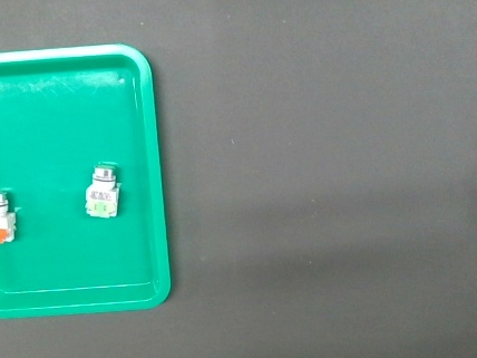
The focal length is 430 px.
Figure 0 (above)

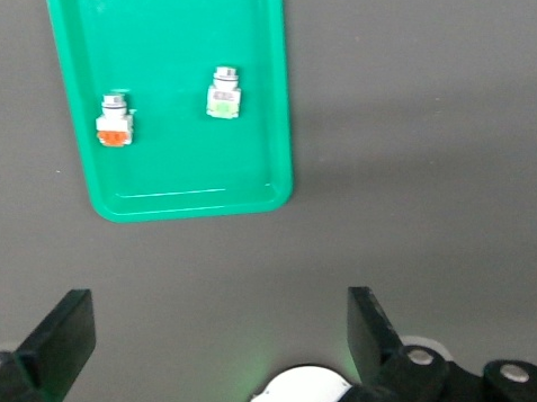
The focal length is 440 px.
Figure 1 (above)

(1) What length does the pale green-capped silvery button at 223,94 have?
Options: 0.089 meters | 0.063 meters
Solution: 0.063 meters
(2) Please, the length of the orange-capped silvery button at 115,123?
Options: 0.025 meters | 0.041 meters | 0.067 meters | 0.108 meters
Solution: 0.067 meters
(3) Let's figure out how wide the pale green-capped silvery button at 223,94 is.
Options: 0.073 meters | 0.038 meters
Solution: 0.038 meters
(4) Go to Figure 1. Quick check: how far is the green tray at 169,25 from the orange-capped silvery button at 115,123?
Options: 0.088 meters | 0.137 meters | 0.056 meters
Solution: 0.137 meters
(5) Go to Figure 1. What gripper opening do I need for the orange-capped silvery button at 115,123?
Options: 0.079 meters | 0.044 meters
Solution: 0.044 meters
